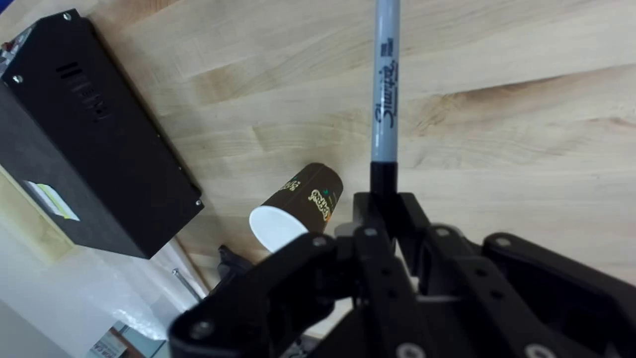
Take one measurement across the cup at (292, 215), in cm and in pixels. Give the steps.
Real size ≈ 12.7 cm
Endpoints: (261, 242), (339, 178)
Size in the image = √((339 - 261)² + (242 - 178)²) = 101 px
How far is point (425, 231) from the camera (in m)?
0.13
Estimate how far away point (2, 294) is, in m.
0.94
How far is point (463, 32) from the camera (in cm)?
30.2
